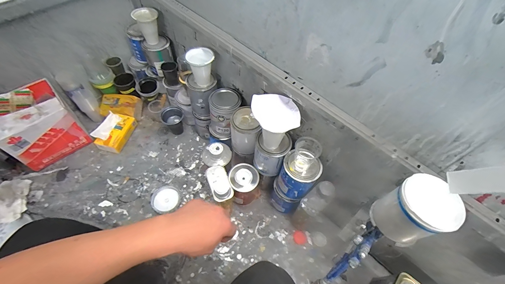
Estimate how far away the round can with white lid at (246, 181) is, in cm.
83.0
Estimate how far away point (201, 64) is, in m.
0.75
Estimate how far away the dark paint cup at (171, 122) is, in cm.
100.1
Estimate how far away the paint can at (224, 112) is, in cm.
84.9
